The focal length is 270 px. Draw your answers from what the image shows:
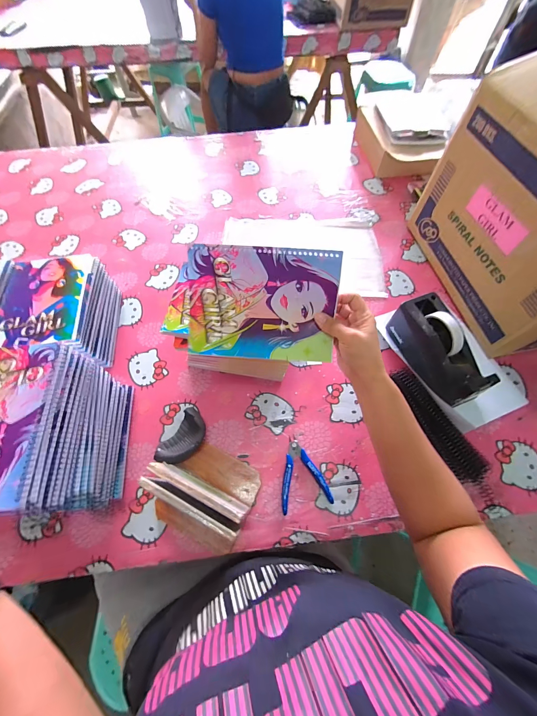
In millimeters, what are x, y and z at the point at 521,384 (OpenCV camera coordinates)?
(492, 51, 533)

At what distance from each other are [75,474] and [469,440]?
0.636 metres

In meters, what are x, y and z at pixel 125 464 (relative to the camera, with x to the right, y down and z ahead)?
(-0.254, 0.189, 0.484)

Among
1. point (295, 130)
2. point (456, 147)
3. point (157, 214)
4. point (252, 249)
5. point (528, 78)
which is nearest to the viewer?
point (252, 249)

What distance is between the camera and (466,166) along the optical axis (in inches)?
20.90

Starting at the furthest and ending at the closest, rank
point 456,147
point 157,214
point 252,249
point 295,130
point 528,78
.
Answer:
point 295,130, point 157,214, point 456,147, point 528,78, point 252,249

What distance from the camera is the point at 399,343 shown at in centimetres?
55.9

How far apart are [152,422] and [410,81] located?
245.5 cm

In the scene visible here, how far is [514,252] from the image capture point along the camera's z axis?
0.473m

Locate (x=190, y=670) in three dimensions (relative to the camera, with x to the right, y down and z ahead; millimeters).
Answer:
(-60, 239, 209)

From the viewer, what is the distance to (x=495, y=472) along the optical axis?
459mm

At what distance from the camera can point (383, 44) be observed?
4.526ft

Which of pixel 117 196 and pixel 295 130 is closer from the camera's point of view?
pixel 117 196

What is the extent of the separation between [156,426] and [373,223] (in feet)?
2.416

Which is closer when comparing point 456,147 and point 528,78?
point 528,78

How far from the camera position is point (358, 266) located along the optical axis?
0.687 m

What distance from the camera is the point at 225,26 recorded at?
110.7 cm

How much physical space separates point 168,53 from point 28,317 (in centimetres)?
170.7

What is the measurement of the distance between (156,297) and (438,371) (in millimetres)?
616

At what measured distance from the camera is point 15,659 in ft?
0.779

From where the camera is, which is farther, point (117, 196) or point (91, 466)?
point (117, 196)

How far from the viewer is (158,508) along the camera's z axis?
0.458 meters

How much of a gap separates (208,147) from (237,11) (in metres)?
0.671
